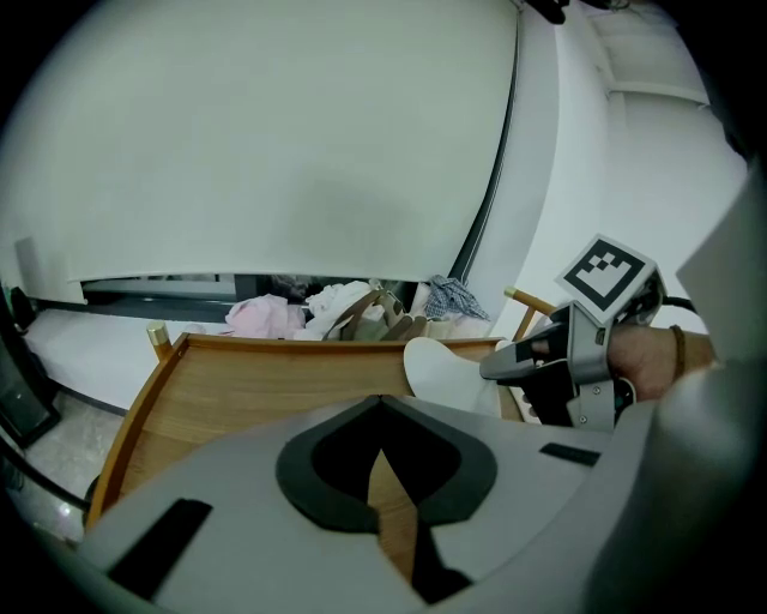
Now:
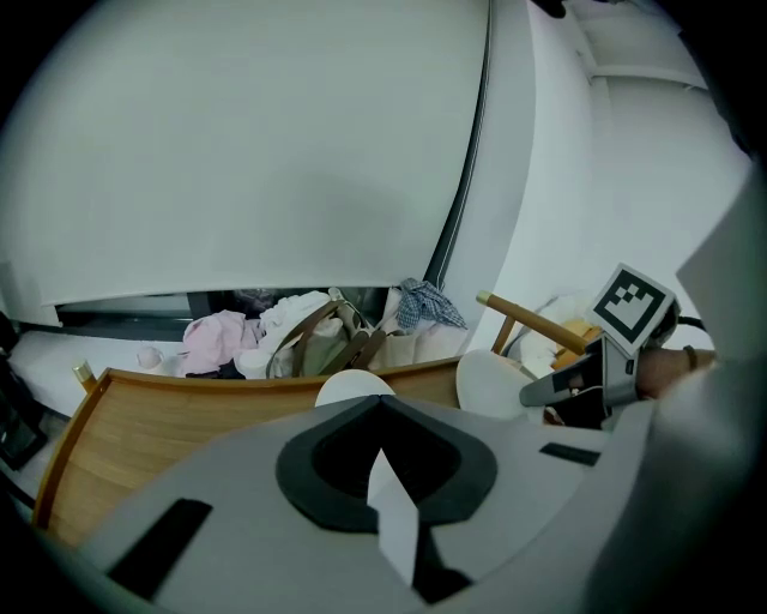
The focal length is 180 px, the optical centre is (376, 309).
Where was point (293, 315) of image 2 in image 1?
[340, 301]
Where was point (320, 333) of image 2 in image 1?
[368, 317]
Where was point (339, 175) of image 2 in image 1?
[387, 178]
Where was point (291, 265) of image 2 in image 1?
[338, 256]
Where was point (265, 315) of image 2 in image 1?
[313, 300]
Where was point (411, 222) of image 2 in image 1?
[443, 224]
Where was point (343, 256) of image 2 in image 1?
[383, 250]
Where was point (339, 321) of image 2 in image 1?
[382, 308]
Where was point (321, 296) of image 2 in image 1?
[364, 286]
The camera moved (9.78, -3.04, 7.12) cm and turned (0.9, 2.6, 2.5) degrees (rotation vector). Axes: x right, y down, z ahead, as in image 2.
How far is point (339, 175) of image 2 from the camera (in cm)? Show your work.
Same point in image 1: (387, 178)
Lens distortion: too large to triangulate
Depth ≈ 44.1 cm
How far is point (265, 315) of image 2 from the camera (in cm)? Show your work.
Same point in image 1: (313, 300)
Lens distortion: too large to triangulate
Depth ≈ 48.1 cm
